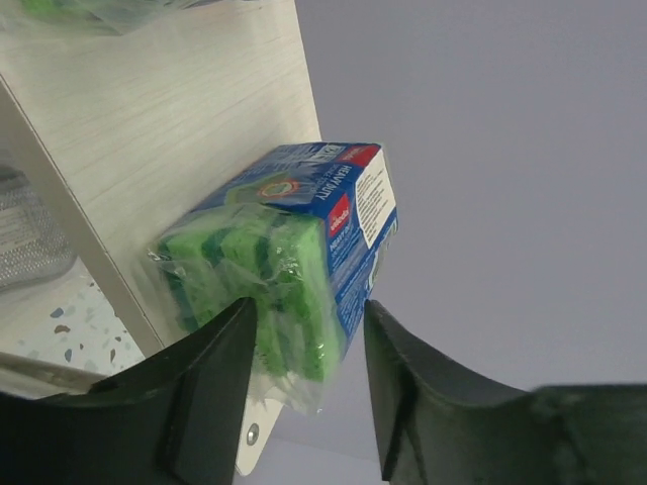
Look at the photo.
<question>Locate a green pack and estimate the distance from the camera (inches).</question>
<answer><293, 263>, 5.2 in</answer>
